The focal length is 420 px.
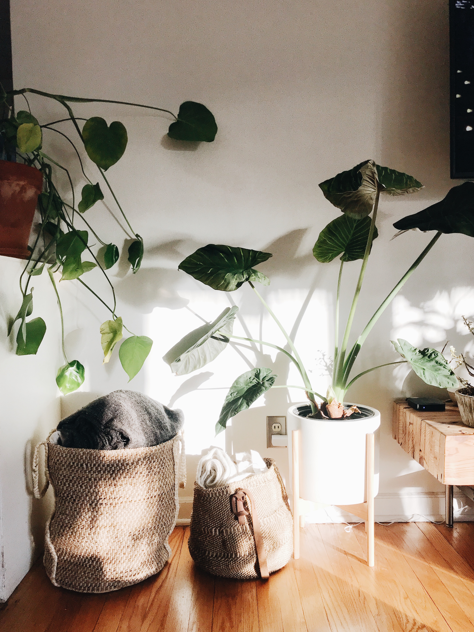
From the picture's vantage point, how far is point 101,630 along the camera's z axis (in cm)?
107

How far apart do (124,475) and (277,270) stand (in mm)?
886

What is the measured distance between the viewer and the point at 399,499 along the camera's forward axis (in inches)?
63.8

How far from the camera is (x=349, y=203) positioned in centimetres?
119

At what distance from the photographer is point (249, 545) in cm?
125

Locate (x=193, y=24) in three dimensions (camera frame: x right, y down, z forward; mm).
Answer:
(-160, -1080, 1577)

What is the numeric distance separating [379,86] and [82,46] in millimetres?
1115

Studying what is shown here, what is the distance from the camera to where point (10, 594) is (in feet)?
3.96

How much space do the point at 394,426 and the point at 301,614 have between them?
0.75m

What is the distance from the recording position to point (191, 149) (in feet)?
5.25

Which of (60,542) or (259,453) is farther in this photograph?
(259,453)

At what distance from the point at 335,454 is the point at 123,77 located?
1523 mm

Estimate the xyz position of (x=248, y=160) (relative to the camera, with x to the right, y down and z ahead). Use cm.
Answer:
(4, -59, 160)

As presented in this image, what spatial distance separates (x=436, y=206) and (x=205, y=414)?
1060 millimetres

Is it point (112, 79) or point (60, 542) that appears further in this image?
point (112, 79)

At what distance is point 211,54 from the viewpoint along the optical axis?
1583 mm

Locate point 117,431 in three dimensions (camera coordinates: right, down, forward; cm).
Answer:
(-36, 35, 127)

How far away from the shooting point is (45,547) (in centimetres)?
127

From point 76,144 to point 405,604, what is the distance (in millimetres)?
1838

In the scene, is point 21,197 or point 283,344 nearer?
point 21,197

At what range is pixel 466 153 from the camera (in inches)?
57.7
